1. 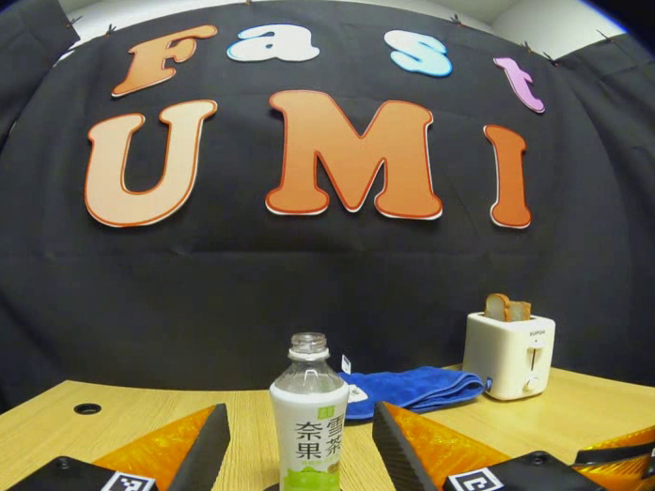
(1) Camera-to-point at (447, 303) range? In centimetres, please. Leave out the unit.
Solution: 60.7
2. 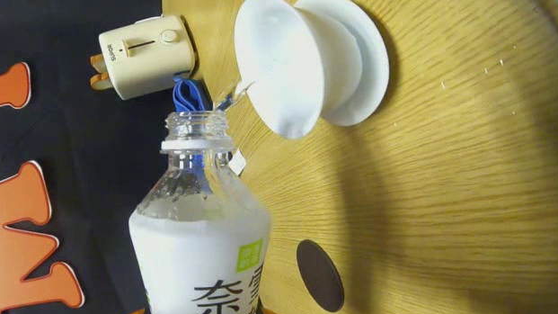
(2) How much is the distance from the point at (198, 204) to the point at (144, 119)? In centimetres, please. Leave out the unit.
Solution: 58.3
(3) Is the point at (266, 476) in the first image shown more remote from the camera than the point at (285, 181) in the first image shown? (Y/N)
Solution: N
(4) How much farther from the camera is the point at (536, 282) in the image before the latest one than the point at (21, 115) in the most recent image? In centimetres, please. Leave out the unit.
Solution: 22.4
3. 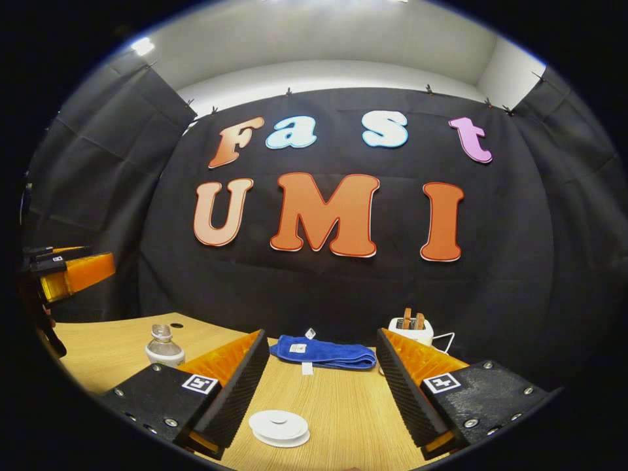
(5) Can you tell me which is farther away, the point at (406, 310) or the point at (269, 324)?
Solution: point at (269, 324)
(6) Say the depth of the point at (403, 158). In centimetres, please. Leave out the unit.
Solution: 68.0
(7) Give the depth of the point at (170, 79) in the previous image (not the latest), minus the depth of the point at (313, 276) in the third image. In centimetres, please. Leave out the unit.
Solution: -18.1
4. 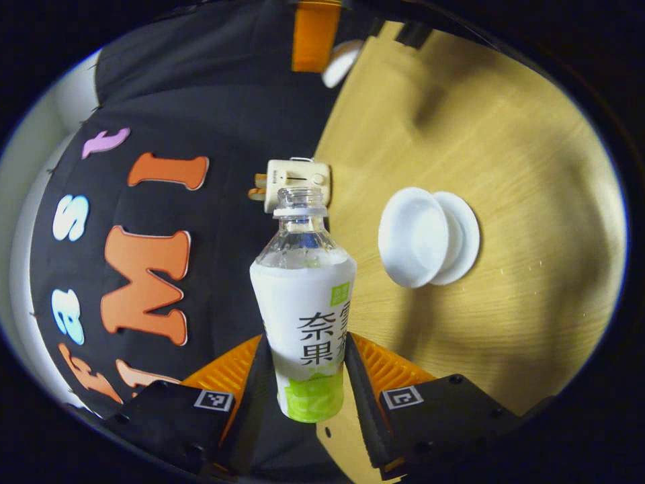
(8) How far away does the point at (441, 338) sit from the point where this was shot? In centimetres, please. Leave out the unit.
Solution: 16.1
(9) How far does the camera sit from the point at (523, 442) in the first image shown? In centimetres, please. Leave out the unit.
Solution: 25.9
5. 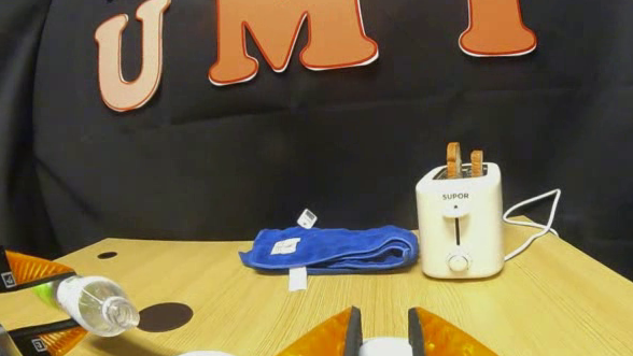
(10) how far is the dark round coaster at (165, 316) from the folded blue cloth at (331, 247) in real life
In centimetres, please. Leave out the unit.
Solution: 30.7
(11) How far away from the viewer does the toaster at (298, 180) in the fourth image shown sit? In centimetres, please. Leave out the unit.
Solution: 47.5
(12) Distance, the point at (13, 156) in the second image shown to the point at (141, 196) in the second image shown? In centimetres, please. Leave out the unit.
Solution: 32.1
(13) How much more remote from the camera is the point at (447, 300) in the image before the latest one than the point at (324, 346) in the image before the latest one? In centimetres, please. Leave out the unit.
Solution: 6.1
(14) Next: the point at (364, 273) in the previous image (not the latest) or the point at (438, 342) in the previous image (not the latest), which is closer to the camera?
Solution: point at (438, 342) in the previous image (not the latest)
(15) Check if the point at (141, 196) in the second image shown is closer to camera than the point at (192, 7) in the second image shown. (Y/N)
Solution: N
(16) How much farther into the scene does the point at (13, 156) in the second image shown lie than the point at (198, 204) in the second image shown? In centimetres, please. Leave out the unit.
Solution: 33.0
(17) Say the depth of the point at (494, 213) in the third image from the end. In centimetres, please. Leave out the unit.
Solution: 52.9
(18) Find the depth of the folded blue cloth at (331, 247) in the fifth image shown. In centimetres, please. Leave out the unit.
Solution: 58.5
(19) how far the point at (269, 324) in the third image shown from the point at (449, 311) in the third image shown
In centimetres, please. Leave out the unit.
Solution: 63.9
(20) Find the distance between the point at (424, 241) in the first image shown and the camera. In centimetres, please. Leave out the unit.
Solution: 60.0
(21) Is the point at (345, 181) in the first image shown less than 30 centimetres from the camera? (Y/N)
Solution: N
